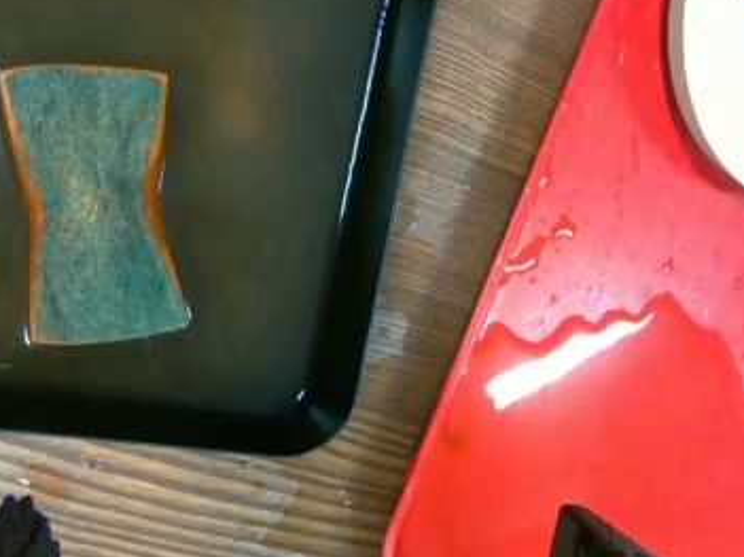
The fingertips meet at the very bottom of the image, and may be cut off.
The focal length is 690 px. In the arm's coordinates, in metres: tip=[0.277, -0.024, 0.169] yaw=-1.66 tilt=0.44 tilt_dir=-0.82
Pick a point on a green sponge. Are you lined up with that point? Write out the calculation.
Green sponge: pixel (81, 111)
Where the gripper would land: (160, 329)
Gap right in the picture: about -0.027 m
Gap up in the picture: about 0.076 m
Picture right, in the arm's axes = (cos(yaw), sin(yaw)) = (cos(-1.66), sin(-1.66)) = (-0.089, -0.996)
Picture up, in the arm's axes = (-sin(yaw), cos(yaw)) = (0.996, -0.089)
Move = gap right * picture right + gap up * picture up = -0.027 * (-0.089, -0.996) + 0.076 * (0.996, -0.089) = (0.078, 0.020) m
Target = tip + move = (0.277, -0.024) + (0.078, 0.020) = (0.355, -0.004) m
Distance to move = sqrt(0.078^2 + 0.020^2) = 0.081 m
Lined up (within 0.02 m)? 0.081 >= 0.02, so no
